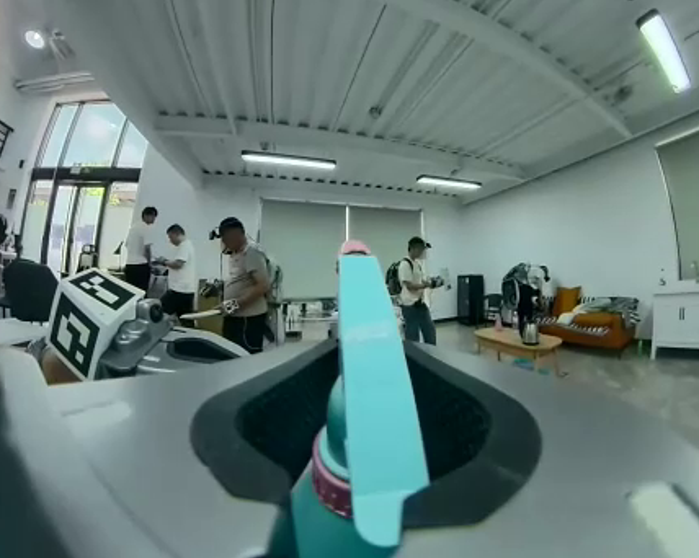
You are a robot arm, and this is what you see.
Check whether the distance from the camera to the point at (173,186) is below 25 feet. Yep
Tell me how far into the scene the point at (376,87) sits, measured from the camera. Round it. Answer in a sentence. It's 6 feet away.
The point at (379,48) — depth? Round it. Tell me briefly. Somewhere near 5 feet.
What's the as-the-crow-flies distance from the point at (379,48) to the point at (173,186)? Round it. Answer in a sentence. I get 15 feet.
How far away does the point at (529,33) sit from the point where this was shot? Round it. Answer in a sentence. I'd estimate 3 feet.
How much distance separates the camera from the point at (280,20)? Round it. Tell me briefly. Somewhere near 4 feet.
